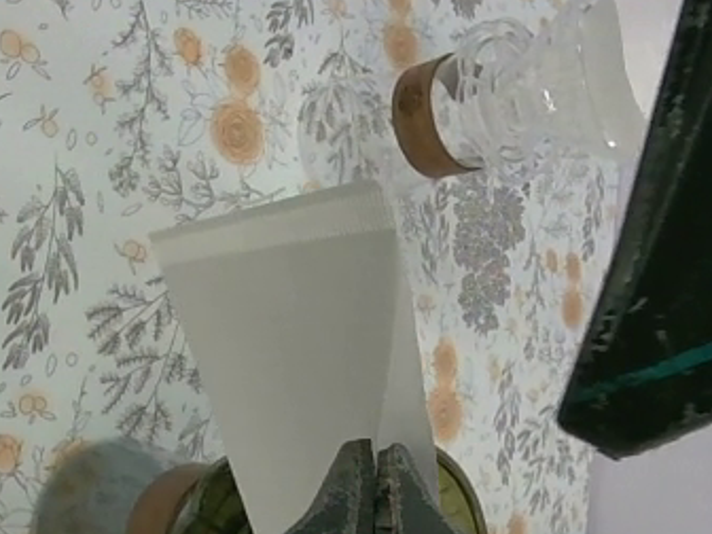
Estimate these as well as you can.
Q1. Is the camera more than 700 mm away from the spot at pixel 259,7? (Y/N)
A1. N.

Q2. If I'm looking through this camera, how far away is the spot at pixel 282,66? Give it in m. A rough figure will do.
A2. 0.55 m.

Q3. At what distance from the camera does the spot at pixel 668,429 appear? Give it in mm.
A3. 113 mm.

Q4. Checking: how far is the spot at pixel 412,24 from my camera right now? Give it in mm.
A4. 655 mm.

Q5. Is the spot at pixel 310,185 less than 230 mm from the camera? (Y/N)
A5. N.

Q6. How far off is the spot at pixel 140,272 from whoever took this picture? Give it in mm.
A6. 460 mm.

